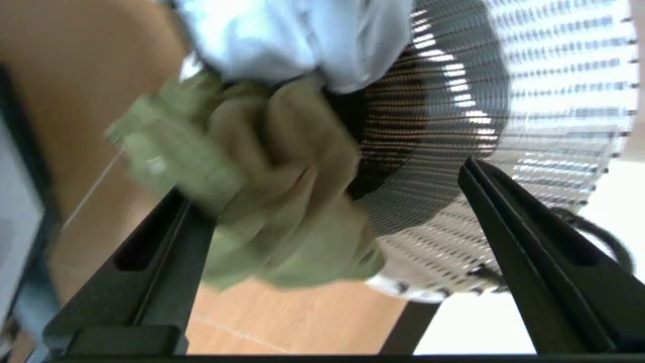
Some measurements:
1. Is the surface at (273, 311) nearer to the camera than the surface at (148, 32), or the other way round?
The surface at (148, 32).
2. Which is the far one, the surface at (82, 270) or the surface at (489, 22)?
The surface at (82, 270).
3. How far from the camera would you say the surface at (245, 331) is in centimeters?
About 68.8 cm.
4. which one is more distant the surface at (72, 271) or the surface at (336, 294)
The surface at (336, 294).
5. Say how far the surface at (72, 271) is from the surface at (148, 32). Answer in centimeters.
About 41.6 cm.
